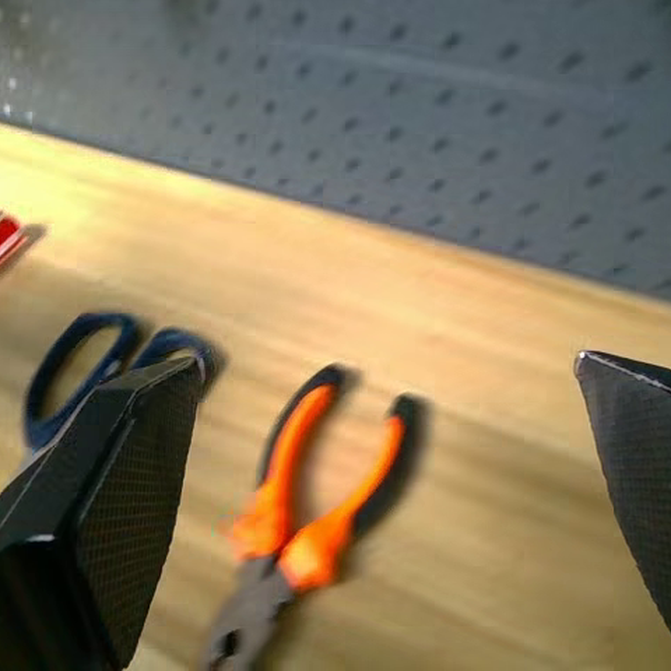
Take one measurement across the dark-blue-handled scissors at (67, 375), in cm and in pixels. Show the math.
Actual span ≈ 7.0 cm
Edge pixels: (24, 420), (128, 314)
Apparent span = sqrt((128 - 24)^2 + (420 - 314)^2) = 148 px
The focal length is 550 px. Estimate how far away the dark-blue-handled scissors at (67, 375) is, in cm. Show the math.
Depth = focal length * actual span / apparent span = 550 * 7.0 / 148 = 26.0 cm
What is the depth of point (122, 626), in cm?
6.8
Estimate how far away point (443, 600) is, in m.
0.203
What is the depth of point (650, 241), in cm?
25.2
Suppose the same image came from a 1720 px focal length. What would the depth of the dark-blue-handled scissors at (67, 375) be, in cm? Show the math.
Depth = focal length * actual span / apparent span = 1720 * 7.0 / 148 = 81.4 cm
